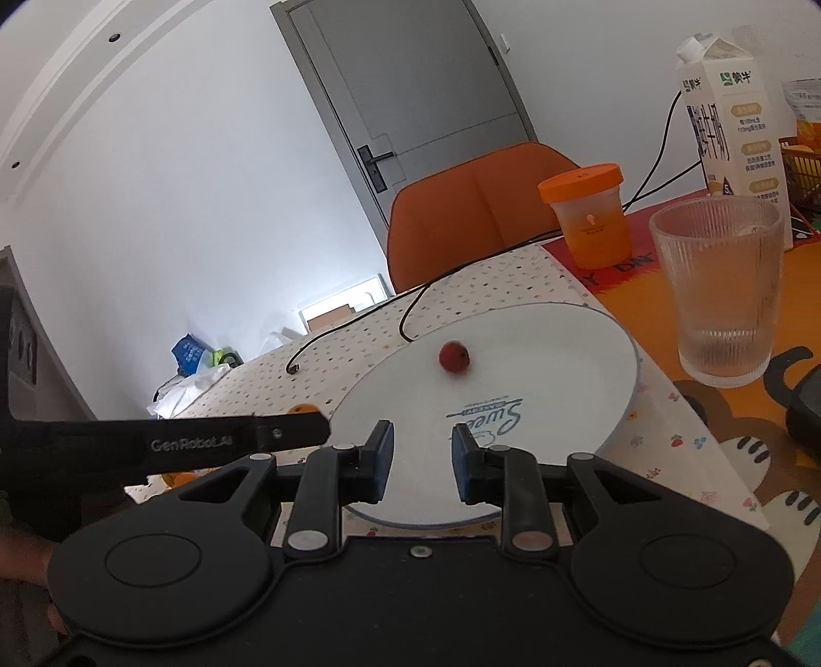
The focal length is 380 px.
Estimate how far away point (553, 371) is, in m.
0.255
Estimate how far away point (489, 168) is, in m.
0.779
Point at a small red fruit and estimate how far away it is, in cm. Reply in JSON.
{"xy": [454, 355], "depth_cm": 30.1}
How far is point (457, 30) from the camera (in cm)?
136.5
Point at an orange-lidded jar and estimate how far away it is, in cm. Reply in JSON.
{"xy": [590, 221], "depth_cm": 37.6}
